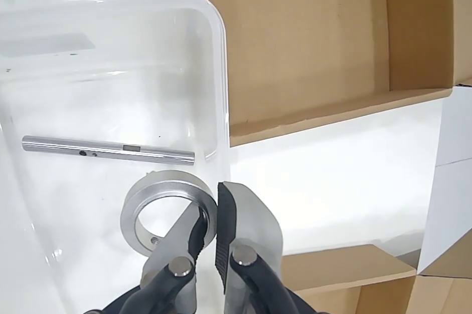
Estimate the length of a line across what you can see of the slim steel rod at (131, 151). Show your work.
Physical size ≈ 16.1 cm
Edges: (21, 142), (194, 157)
Apparent size = √((194 - 21)² + (157 - 142)²) = 174 px
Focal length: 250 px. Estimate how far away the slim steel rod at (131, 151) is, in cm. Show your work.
Depth = focal length · physical size / apparent size = 250 · 16.1 / 174 = 23.1 cm
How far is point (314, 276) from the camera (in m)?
0.262
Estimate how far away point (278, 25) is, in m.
0.235
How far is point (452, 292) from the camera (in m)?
0.386
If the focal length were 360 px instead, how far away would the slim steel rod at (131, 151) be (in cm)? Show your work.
Depth = focal length · physical size / apparent size = 360 · 16.1 / 174 = 33.3 cm
